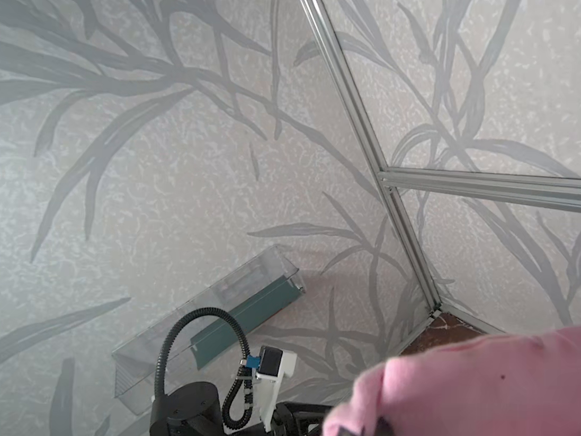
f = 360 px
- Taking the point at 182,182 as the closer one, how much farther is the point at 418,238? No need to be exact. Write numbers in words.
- Sixteen centimetres
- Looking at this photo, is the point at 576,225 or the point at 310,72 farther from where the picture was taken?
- The point at 310,72
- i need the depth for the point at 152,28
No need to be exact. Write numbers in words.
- Sixty-eight centimetres
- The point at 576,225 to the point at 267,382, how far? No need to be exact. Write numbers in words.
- Forty-nine centimetres
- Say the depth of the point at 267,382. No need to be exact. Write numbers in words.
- Forty-seven centimetres
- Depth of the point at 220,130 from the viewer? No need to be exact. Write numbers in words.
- Seventy-four centimetres
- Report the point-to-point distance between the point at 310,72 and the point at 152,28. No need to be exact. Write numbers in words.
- Twenty-nine centimetres
